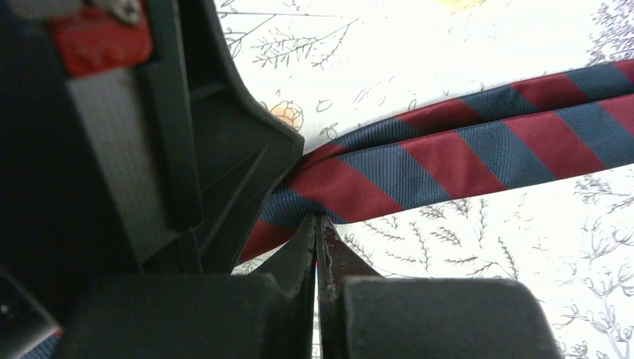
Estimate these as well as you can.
The camera's distance to the spot at pixel 345,176 comes out to 14 centimetres.
Comparing the spot at pixel 211,117 with the spot at pixel 355,182, the nearer to the camera is the spot at pixel 211,117.
Measured from the camera, the spot at pixel 587,308 is 17 centimetres away.
The spot at pixel 241,230 is at a depth of 11 centimetres.
The distance between the lens and the spot at pixel 232,94 is 8 centimetres.
The camera is separated from the spot at pixel 511,81 by 16 centimetres.
